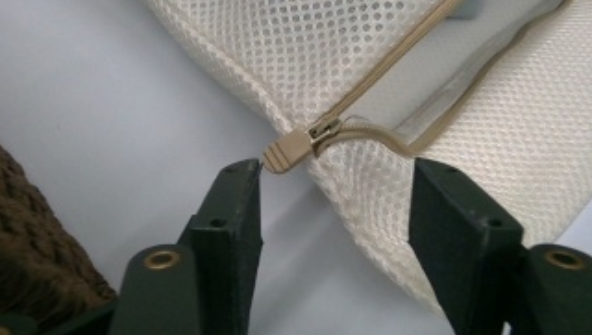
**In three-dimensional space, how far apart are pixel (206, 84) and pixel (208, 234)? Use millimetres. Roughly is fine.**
Approximately 127 millimeters

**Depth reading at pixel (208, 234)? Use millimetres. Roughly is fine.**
Approximately 72 millimeters

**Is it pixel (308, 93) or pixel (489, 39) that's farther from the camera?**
Pixel (489, 39)

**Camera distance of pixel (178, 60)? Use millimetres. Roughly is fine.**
Approximately 194 millimeters

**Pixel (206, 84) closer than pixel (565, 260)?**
No

